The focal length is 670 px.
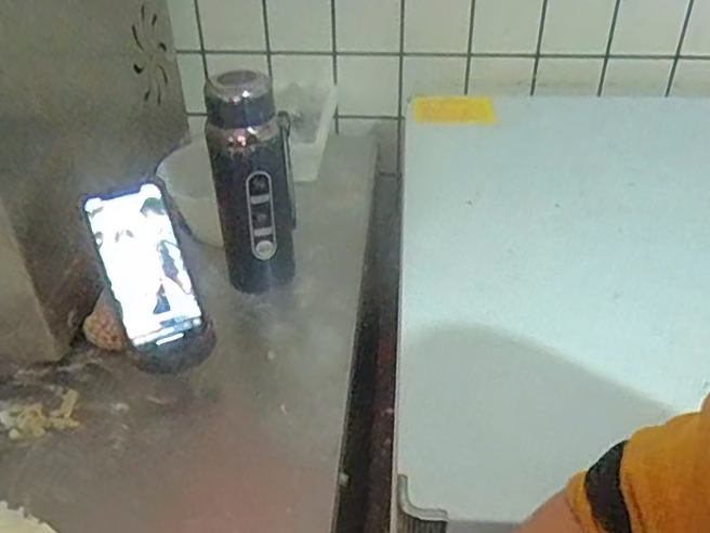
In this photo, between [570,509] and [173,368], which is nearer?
[570,509]

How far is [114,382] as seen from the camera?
0.622 m

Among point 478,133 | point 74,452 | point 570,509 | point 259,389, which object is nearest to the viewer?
point 570,509

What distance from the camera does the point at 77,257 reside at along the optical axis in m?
0.648

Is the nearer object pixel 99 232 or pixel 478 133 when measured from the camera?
pixel 99 232

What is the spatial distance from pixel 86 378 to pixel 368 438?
27.0 cm

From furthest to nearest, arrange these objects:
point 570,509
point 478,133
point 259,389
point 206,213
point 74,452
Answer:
point 478,133 → point 206,213 → point 259,389 → point 74,452 → point 570,509

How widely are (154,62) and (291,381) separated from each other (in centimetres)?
48.9

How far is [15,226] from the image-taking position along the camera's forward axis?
0.551m

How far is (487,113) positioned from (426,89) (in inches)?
7.10

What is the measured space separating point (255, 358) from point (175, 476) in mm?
140

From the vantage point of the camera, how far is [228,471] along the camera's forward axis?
1.799ft

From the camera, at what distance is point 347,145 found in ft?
3.376

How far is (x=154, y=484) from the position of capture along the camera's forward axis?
21.19 inches

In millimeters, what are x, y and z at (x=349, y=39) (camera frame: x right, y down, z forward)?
(-9, -340, 1010)

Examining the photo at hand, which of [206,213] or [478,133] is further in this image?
[478,133]

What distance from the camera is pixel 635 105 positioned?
2.903 ft

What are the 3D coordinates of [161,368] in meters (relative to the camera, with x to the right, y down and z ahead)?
(-0.181, 0.096, 0.631)

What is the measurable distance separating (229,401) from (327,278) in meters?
0.199

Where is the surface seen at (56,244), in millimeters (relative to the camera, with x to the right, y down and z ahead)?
(-275, -20, 621)

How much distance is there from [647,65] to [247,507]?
2.620ft

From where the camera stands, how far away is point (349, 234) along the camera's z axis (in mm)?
827

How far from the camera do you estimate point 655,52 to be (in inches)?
36.19
